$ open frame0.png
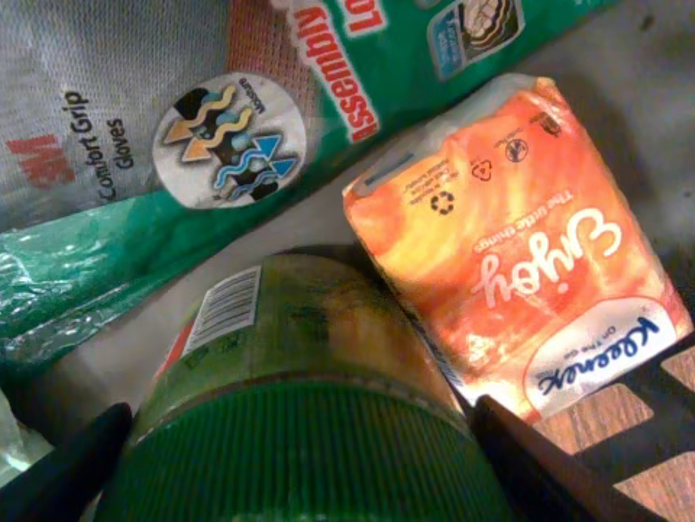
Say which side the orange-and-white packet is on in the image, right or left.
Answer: Right.
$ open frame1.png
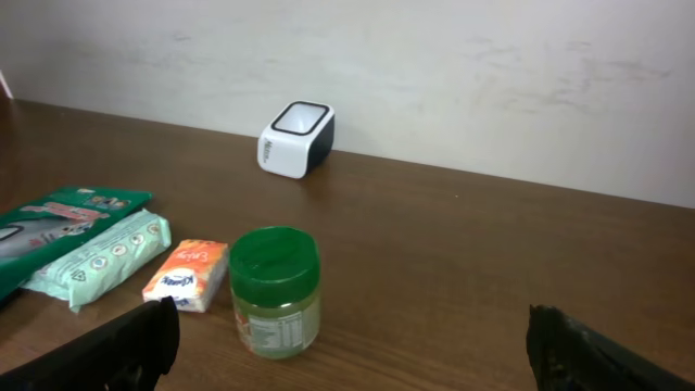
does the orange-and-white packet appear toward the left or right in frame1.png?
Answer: Left.
